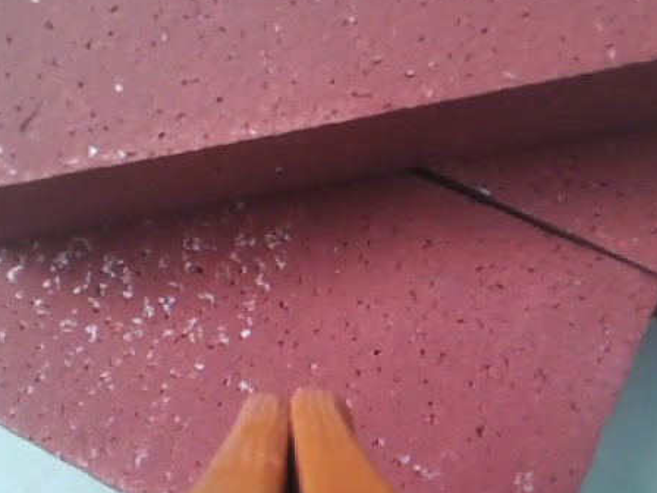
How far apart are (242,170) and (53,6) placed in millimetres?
60

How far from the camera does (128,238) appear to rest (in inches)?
8.41

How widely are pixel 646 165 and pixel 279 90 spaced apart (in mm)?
105

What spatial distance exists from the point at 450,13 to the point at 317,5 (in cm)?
3.0

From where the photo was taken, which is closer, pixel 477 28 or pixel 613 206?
pixel 477 28

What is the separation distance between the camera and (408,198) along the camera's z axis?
0.207 meters

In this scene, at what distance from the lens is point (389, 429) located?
0.197m

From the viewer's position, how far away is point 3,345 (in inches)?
8.34

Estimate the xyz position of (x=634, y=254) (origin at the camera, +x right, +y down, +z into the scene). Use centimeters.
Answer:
(8.1, 0.2, 19.7)

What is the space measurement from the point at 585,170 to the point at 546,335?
0.046 m

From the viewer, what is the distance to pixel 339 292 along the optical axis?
20.5 centimetres

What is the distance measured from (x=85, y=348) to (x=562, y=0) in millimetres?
155

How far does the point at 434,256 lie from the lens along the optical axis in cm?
20.3

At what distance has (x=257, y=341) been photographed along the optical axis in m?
0.205

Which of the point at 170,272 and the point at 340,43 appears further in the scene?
the point at 170,272

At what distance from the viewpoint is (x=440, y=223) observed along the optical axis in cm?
20.5

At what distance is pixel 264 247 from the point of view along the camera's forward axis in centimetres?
20.9

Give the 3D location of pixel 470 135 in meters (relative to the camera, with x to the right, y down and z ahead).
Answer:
(0.036, -0.028, 0.186)

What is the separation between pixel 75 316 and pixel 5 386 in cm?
2.9

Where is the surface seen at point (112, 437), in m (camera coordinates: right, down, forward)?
(-0.062, 0.055, 0.204)
